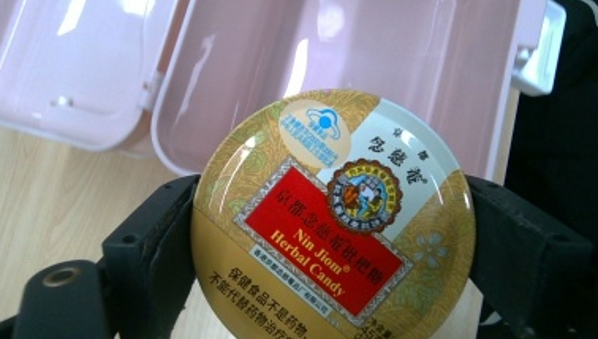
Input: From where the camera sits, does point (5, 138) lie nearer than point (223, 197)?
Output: no
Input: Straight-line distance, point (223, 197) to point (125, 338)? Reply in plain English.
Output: approx 3.4 centimeters
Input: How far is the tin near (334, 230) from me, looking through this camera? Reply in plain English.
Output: 7.8 centimeters.
